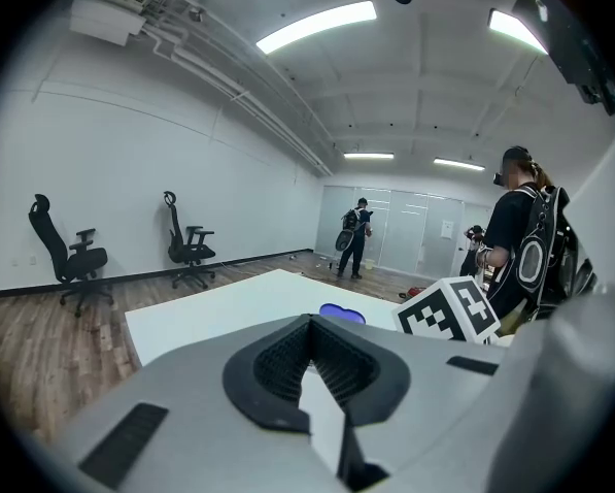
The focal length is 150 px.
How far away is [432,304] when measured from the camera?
10.5cm

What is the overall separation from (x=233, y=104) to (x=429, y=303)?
3.306 meters

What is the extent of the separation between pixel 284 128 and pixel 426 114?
294.9 centimetres

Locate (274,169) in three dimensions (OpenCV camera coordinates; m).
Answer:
(-0.717, -1.665, 3.113)

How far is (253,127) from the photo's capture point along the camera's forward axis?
239.3cm

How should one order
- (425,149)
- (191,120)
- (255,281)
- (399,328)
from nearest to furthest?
(399,328) → (255,281) → (191,120) → (425,149)

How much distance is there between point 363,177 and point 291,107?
2.761 metres

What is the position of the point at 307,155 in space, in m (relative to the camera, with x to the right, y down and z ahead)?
(0.000, -2.221, 3.439)

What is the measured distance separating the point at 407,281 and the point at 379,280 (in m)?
0.815

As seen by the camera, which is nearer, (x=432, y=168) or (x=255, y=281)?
(x=255, y=281)

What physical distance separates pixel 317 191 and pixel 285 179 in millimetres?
1605

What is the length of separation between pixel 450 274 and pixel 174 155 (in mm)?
6123

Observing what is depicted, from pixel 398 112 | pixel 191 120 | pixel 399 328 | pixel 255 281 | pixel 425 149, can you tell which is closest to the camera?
pixel 399 328

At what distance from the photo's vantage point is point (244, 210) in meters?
2.700

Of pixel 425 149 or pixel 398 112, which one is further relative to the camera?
pixel 425 149

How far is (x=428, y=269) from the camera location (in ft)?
11.589

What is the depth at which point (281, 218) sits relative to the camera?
363.5 centimetres

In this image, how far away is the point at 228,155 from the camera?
214.4cm

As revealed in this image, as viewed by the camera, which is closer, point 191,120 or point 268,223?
point 191,120

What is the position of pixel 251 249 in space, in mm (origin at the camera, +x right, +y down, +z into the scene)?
(-1122, 56, 3037)

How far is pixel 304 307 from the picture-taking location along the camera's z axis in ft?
1.373

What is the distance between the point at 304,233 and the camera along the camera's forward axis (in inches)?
180.59

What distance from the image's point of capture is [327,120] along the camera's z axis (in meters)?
3.202
